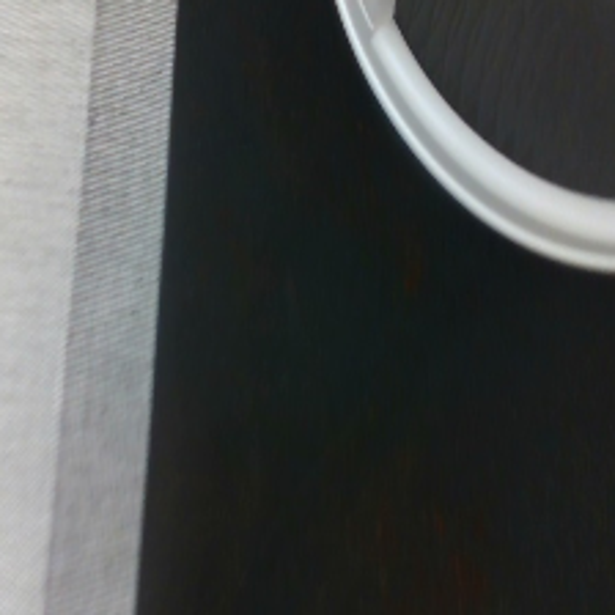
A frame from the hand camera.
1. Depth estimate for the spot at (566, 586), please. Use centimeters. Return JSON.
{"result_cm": 31.1}
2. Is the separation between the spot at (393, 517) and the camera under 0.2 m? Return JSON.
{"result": false}
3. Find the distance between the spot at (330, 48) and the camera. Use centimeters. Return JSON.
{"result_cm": 34.5}
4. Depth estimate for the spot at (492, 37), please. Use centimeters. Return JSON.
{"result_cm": 33.3}
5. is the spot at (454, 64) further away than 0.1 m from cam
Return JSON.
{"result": true}
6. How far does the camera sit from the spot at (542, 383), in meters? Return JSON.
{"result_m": 0.323}
